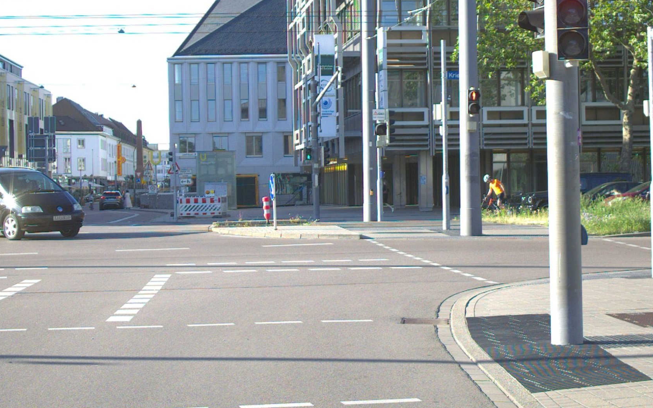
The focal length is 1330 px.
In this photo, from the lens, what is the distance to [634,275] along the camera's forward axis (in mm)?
20359

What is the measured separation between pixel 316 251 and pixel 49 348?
1434cm

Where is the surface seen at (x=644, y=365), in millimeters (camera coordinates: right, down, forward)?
(2480, 1254, 10444)

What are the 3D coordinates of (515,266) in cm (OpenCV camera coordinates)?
(315, 103, 2230)

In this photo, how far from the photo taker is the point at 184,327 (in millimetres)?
13357

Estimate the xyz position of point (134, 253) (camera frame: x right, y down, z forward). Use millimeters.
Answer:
(-3675, 948, 25569)

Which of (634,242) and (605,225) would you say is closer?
(634,242)

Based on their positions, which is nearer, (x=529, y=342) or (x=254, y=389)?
(x=254, y=389)

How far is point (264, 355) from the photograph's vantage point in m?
11.4

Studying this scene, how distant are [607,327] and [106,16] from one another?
23281 mm

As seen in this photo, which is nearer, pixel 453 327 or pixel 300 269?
pixel 453 327

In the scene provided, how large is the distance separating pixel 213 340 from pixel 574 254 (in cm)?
1372

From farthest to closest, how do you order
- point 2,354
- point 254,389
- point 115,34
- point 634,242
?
1. point 115,34
2. point 634,242
3. point 2,354
4. point 254,389

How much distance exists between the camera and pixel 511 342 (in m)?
12.2

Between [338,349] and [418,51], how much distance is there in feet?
180

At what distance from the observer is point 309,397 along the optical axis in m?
9.31

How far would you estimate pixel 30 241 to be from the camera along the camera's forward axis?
30.2 meters

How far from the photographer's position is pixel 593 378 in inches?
385

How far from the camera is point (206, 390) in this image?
31.6ft

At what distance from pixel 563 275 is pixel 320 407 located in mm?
12299

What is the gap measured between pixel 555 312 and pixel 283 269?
25.1 feet

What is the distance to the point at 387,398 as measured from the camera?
9217 mm

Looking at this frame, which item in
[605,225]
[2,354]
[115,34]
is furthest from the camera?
[115,34]
